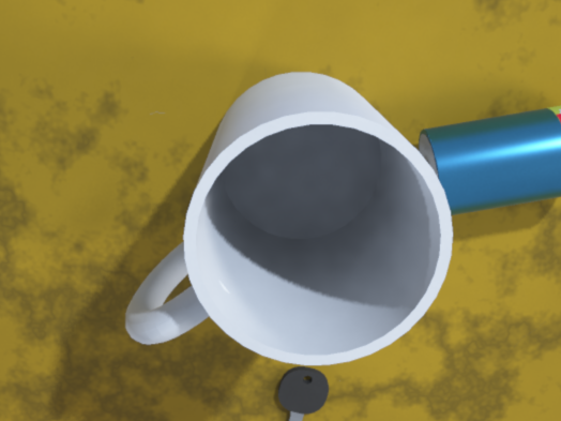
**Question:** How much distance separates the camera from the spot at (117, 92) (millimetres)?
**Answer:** 252 millimetres from the camera.

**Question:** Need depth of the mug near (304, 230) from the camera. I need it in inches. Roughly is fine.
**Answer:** It's about 10 inches away.

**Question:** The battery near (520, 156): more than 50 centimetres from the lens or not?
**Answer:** no

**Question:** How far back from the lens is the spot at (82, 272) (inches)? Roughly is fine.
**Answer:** It's 11 inches away.

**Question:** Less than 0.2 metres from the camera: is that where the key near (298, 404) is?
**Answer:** no

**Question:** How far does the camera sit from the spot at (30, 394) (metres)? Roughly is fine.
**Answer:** Looks like 0.29 metres.

